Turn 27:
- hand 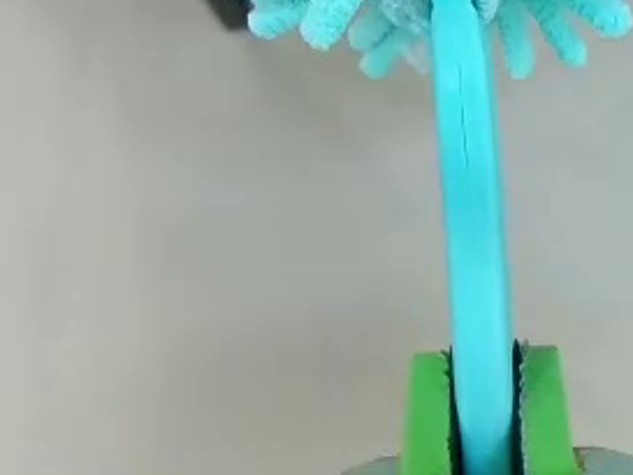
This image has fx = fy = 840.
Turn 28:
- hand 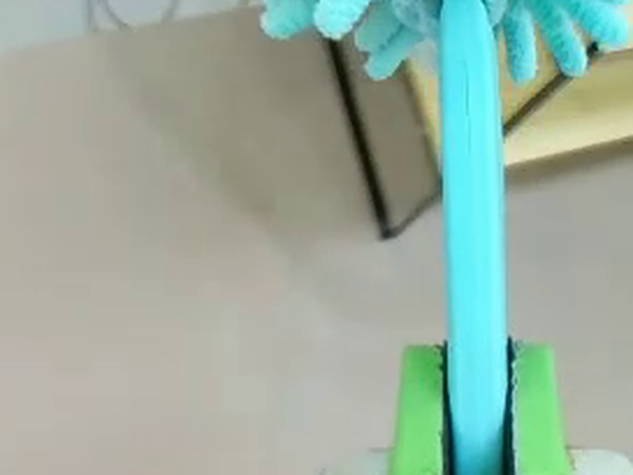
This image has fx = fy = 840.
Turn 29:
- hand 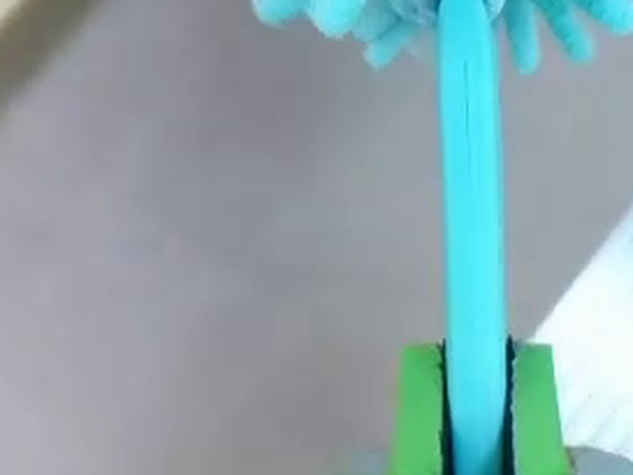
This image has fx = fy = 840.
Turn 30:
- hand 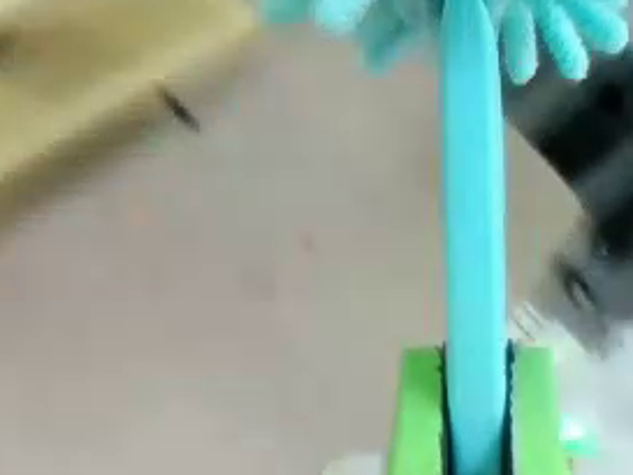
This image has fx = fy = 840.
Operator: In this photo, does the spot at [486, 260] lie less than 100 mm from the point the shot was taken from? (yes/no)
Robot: no
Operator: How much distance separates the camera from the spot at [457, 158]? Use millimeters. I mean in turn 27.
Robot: 127
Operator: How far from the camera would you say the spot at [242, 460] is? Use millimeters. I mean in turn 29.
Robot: 583
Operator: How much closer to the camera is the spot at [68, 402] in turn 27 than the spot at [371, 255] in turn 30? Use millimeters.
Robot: 472
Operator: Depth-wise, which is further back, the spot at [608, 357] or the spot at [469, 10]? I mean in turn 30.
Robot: spot at [608, 357]
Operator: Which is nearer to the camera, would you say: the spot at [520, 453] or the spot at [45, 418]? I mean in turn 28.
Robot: spot at [520, 453]
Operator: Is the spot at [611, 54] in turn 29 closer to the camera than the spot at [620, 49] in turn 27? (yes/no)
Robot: no
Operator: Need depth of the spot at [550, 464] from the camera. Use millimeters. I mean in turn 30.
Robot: 115
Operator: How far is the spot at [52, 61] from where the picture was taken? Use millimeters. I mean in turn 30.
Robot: 578
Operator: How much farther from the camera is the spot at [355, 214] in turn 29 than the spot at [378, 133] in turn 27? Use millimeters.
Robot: 207
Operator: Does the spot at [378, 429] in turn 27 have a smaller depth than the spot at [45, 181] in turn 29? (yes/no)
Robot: yes
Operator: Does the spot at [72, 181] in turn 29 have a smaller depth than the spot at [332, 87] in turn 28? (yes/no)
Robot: yes
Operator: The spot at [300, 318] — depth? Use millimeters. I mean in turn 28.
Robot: 639
